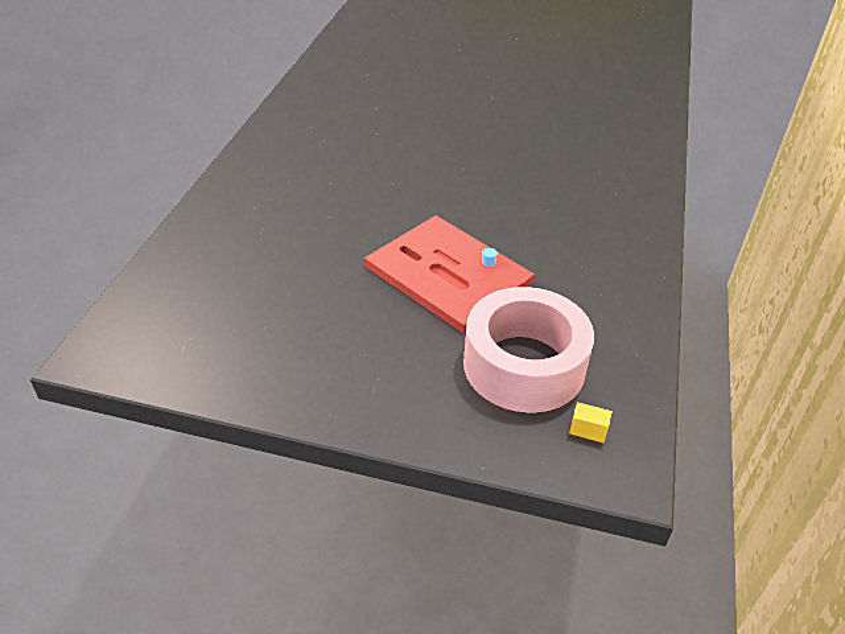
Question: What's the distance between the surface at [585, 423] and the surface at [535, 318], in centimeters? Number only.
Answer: 12

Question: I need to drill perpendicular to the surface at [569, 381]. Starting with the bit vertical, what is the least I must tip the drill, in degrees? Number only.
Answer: 90

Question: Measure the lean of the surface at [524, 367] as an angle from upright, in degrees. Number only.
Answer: 88

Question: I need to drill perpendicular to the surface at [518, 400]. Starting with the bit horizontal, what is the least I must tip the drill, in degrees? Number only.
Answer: 0

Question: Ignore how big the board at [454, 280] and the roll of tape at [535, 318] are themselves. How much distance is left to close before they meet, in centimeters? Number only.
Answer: 1

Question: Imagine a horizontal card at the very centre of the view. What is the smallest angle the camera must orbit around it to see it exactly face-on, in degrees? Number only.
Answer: 46

